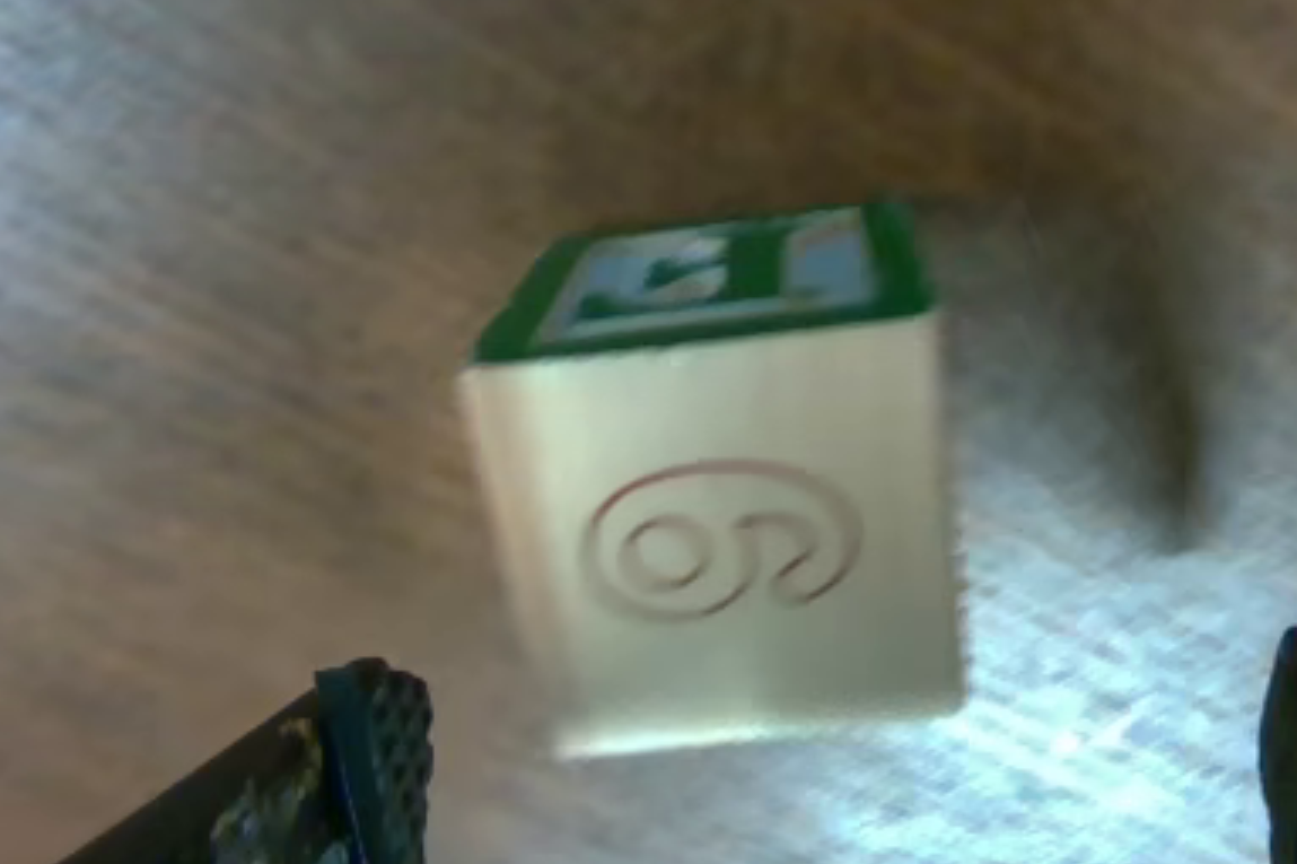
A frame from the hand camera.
For a 1 cm opening, is the pale picture cube at pixel (x=706, y=374) narrow enough? Reply YES or NO. -> NO.
The pale picture cube at pixel (x=706, y=374) — depth? -> 6.9 cm.
